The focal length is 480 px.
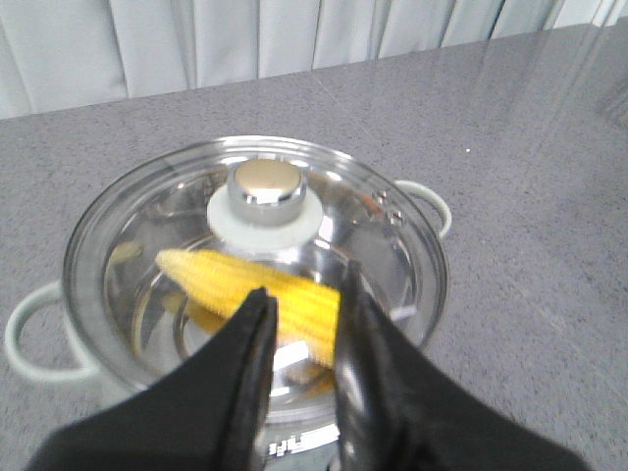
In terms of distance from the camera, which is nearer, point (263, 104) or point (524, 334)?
point (524, 334)

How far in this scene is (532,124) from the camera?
0.729 metres

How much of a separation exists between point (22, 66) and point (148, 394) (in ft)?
2.082

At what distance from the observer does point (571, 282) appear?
1.652ft

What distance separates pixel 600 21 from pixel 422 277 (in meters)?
1.014

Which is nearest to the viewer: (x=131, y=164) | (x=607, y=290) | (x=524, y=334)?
(x=524, y=334)

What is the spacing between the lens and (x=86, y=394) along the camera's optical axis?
0.375 m

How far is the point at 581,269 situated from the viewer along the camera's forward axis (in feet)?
1.698

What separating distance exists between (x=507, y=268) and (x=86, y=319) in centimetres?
40.8

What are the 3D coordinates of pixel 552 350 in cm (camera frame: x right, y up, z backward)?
(21.6, -12.4, -44.0)

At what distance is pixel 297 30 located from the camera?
0.719 meters

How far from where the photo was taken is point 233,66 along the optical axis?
71.6 cm

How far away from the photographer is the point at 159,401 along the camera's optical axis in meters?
0.068

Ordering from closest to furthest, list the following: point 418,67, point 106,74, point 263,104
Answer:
1. point 106,74
2. point 263,104
3. point 418,67

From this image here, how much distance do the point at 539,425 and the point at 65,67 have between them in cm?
63.8

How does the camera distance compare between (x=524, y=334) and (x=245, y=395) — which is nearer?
(x=245, y=395)

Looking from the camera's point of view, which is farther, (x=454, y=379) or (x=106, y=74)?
(x=106, y=74)

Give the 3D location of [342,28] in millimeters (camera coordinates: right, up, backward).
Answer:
(44, 290, -757)

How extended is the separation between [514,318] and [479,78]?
0.498 meters

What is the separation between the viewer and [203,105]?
695 mm

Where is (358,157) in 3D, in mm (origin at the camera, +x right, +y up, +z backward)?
(58, 74, -634)

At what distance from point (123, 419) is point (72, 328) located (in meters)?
0.238

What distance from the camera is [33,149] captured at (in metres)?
0.583
